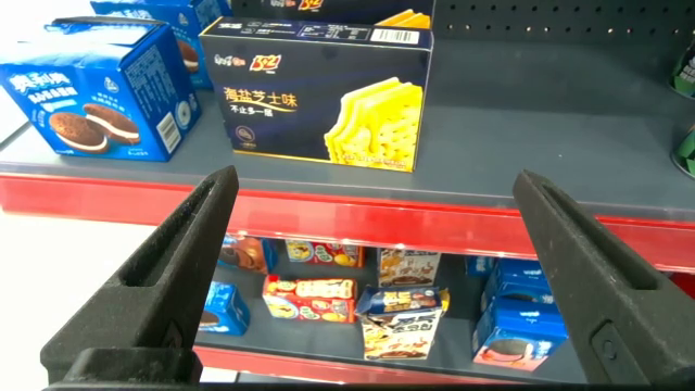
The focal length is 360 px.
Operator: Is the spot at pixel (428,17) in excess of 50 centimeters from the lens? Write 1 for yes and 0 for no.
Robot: 0
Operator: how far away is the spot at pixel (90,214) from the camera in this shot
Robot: about 30.3 centimeters
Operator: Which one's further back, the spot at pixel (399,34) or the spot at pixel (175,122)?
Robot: the spot at pixel (175,122)
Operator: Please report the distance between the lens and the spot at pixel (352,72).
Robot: about 22.0 centimeters
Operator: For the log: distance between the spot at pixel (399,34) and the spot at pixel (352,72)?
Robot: about 3.6 centimeters
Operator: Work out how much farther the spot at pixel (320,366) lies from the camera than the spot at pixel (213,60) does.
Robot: about 30.2 centimeters
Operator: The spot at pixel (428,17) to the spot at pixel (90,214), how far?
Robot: about 32.9 centimeters
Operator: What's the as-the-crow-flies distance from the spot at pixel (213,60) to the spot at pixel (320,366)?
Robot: about 45.8 centimeters
